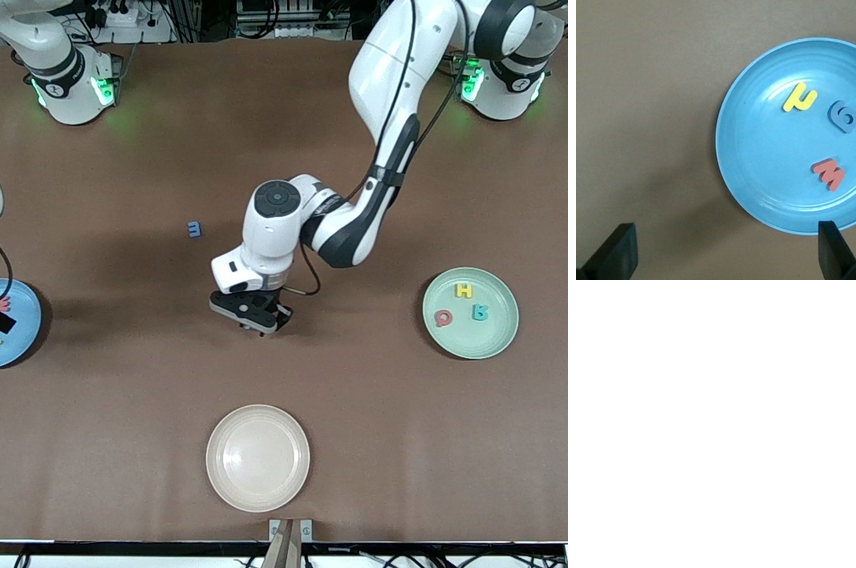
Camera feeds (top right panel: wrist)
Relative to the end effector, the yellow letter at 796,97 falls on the right.
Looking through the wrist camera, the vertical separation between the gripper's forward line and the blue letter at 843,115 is forty millimetres up.
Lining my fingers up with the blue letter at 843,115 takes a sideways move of one hundred ten millimetres right.
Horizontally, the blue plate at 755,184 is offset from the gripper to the right.
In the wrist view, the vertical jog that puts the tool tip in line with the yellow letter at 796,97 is fifty-nine millimetres up.
